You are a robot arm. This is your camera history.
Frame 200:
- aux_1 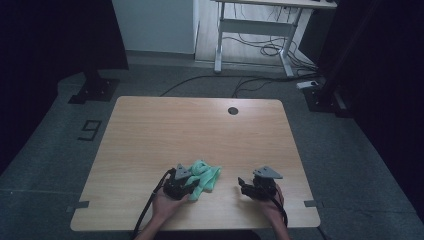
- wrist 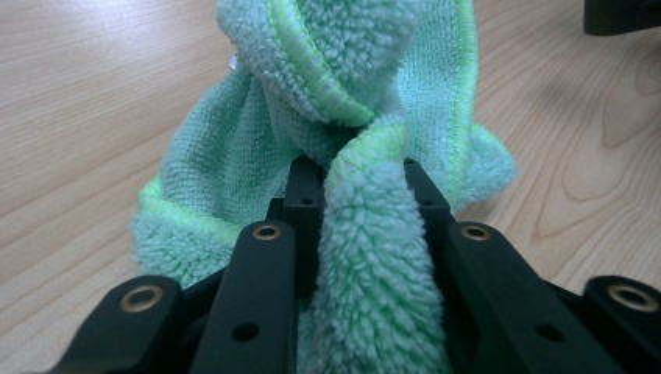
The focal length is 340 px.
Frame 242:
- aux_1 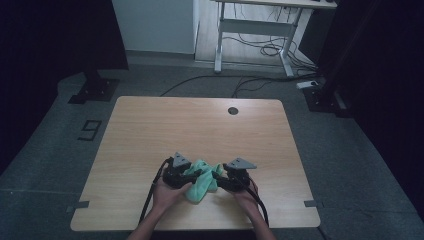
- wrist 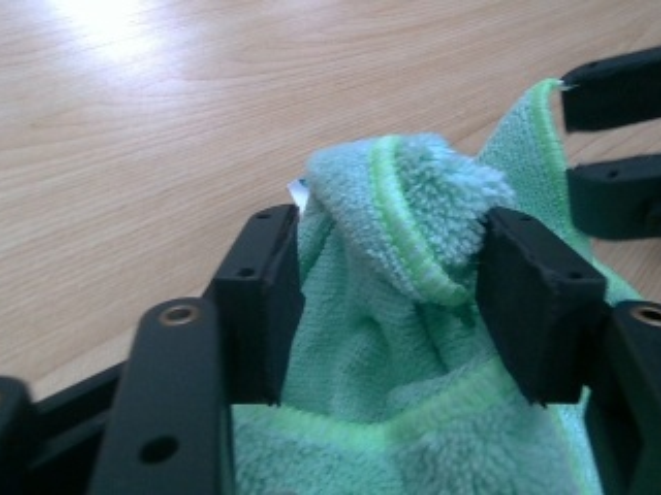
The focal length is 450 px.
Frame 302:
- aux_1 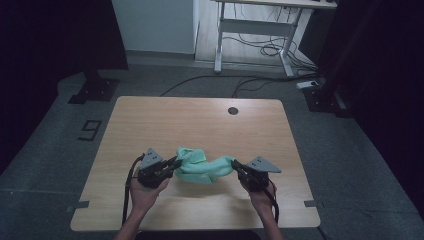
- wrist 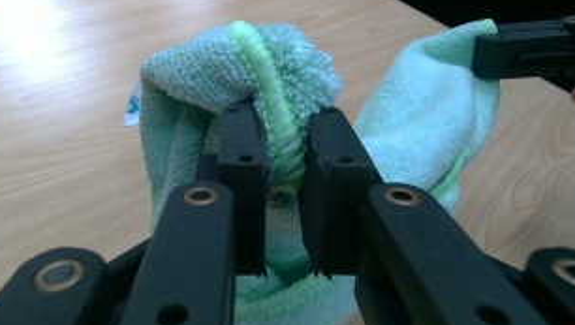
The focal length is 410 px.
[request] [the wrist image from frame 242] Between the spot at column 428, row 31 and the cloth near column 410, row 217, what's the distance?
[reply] 20.4 cm
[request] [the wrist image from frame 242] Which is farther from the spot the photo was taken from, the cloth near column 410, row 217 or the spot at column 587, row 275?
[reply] the cloth near column 410, row 217
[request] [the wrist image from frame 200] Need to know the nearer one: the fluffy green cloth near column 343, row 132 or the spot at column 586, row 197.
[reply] the fluffy green cloth near column 343, row 132
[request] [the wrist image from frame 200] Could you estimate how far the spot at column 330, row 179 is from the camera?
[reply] 8.2 cm
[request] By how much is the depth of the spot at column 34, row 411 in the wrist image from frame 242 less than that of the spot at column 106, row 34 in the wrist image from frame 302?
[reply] 29.5 cm
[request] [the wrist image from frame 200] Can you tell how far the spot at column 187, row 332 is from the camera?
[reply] 6.0 cm
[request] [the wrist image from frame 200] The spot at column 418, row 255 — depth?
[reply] 6.9 cm
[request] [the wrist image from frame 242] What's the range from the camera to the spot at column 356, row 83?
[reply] 22.6 cm
